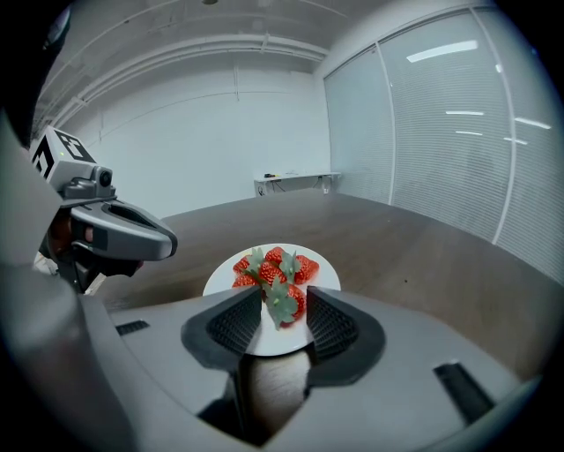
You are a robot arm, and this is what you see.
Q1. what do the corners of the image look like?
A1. dark, from fisheye vignetting

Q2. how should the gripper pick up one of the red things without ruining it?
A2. close the fingers slowly and squeeze only lightly, since it's soft and bruises easily.

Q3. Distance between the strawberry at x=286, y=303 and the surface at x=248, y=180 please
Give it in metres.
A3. 2.12

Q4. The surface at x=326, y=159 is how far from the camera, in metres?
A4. 2.07

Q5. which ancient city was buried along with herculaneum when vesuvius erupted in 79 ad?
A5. pompeii was buried in that eruption.

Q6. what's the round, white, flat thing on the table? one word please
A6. plate

